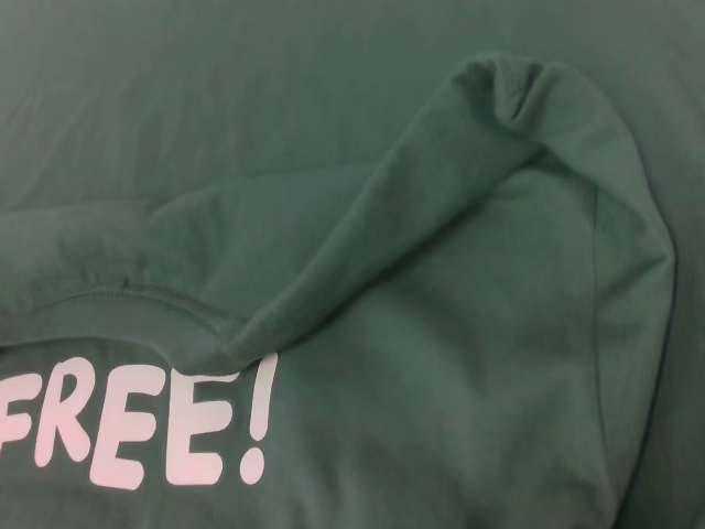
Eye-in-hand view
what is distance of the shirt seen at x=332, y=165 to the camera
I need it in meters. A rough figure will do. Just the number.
0.30
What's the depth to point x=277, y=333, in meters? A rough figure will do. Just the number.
0.28
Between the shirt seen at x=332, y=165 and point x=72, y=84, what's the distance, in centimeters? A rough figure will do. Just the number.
21
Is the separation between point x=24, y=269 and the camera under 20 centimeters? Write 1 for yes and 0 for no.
0
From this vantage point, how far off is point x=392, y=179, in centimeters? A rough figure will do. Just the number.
28
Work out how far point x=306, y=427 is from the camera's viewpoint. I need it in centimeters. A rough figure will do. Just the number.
26
